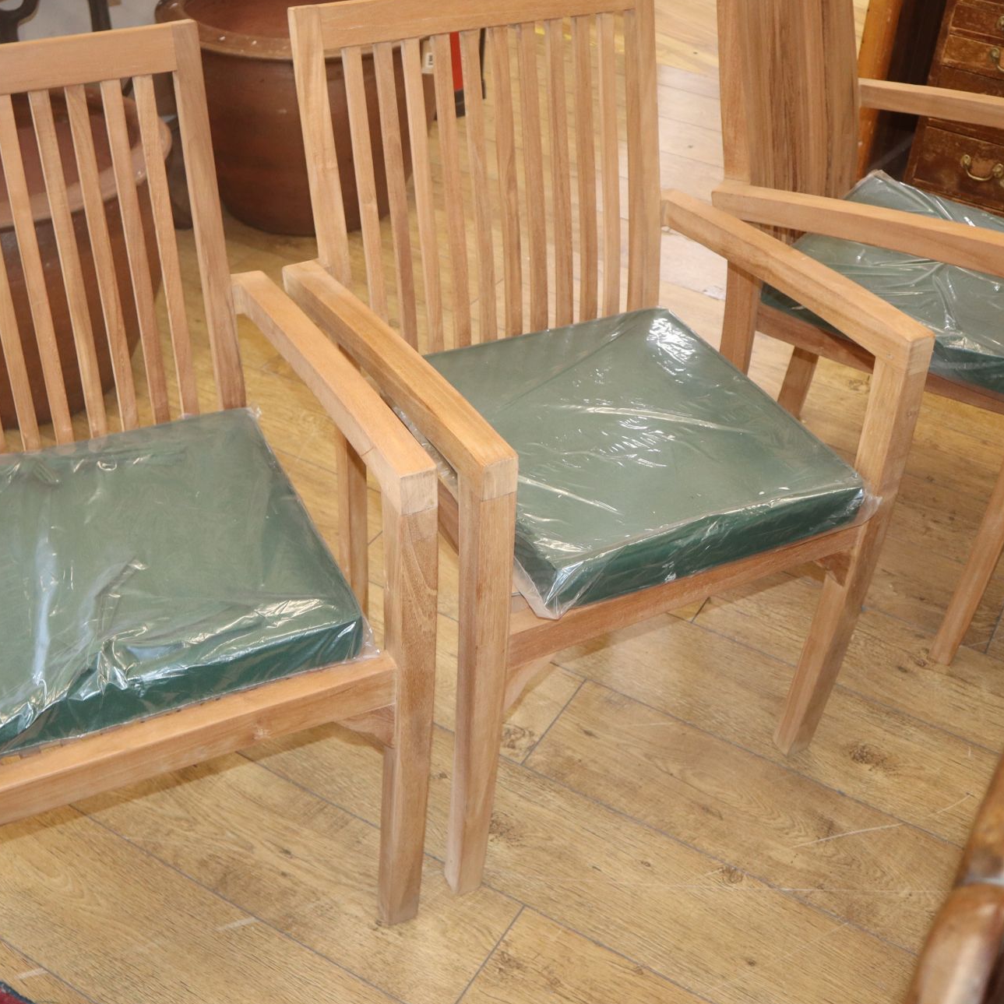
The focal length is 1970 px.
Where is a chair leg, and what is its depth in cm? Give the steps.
Pixel: (410, 707)
Edges: (400, 921), (415, 512)
Span in the image = sqrt((415 - 400)^2 + (921 - 512)^2) = 409 px
Physical span: about 43.5 cm
Depth = focal length * physical span / span in the image = 1970 * 43.5 / 409 = 209.5 cm
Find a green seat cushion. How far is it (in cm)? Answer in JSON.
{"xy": [92, 588], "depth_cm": 205.2}
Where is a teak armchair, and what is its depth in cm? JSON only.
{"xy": [62, 474], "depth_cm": 221.4}
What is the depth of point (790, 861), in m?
2.462
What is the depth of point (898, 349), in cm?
221.6
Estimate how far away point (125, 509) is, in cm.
216.0
